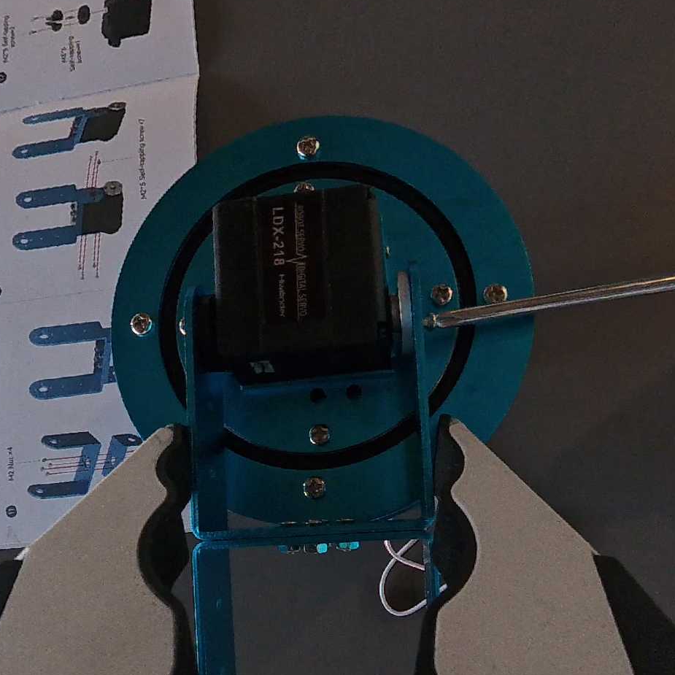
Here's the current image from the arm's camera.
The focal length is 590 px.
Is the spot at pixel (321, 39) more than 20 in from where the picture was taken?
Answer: Nope.
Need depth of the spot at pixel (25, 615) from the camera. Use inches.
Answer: It's roughly 2.9 in from the lens.
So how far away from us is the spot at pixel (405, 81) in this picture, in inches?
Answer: The camera is 11.3 in from the spot at pixel (405, 81).
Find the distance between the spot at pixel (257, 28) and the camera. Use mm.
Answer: The camera is 307 mm from the spot at pixel (257, 28).
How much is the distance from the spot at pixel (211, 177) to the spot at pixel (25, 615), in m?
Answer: Estimated: 0.143 m.
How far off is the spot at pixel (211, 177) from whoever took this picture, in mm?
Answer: Looks like 191 mm.
